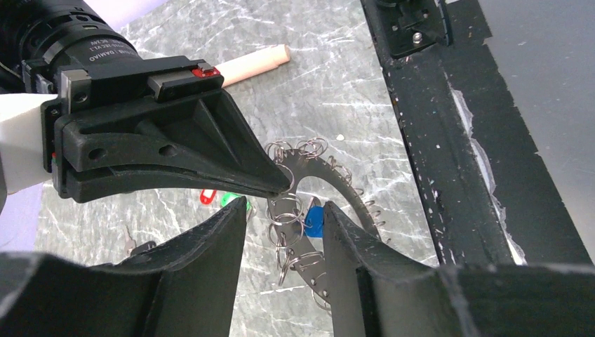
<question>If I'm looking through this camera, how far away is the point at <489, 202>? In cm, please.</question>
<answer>30.7cm</answer>
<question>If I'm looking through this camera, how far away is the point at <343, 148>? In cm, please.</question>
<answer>38.8cm</answer>
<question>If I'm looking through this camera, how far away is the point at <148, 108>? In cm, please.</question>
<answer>16.5cm</answer>
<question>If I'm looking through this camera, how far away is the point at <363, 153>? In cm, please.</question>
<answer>37.6cm</answer>
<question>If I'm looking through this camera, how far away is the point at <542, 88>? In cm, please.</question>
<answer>31.4cm</answer>
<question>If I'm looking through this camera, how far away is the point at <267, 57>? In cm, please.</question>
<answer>44.9cm</answer>
